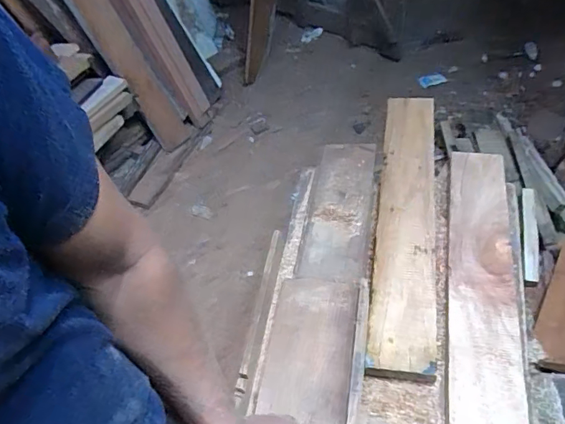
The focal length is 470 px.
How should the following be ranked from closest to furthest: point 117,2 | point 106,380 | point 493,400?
1. point 106,380
2. point 493,400
3. point 117,2

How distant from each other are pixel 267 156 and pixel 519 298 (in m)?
1.339

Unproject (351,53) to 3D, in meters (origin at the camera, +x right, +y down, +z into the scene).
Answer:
(0.352, -0.814, 2.437)

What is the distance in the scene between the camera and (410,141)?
3.458 feet

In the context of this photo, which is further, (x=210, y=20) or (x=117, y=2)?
(x=210, y=20)

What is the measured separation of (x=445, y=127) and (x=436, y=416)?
146.6 centimetres

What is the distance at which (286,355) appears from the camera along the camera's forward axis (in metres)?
0.719

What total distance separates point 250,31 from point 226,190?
1134 mm

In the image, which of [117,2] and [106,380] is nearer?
[106,380]

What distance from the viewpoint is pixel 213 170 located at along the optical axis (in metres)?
2.008

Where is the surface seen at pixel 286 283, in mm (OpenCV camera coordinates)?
(7, 119, 795)

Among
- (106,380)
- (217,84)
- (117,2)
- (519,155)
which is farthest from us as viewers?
(217,84)

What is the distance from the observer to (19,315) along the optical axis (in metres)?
0.271

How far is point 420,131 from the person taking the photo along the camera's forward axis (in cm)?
107.1

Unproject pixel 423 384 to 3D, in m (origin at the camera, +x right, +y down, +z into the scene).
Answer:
(0.215, 0.263, 0.724)

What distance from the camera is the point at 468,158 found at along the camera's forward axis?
1009mm

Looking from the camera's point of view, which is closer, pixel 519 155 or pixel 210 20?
pixel 519 155

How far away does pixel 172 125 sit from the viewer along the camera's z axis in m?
2.034

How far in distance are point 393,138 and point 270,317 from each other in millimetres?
544

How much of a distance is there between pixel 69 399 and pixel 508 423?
58.0 centimetres

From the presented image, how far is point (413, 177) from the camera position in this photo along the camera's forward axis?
3.218 ft

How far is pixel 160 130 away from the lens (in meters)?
2.014

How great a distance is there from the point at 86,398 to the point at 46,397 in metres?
0.037
